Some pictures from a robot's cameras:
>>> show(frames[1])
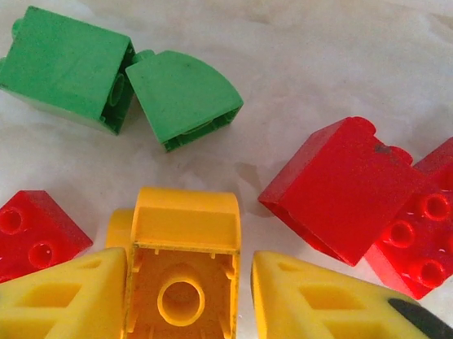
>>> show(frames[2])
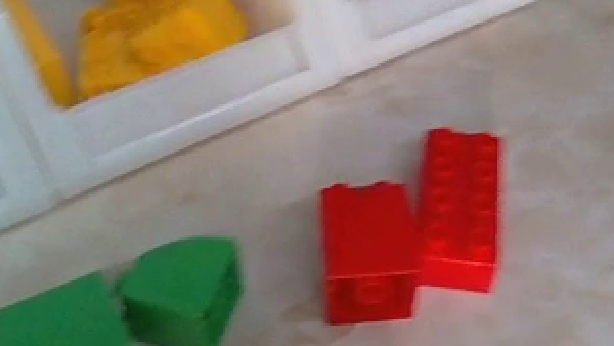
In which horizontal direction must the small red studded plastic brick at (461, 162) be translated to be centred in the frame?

left

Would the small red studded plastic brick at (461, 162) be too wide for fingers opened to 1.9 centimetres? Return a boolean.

true

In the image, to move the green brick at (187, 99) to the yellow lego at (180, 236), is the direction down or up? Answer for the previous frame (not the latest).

down

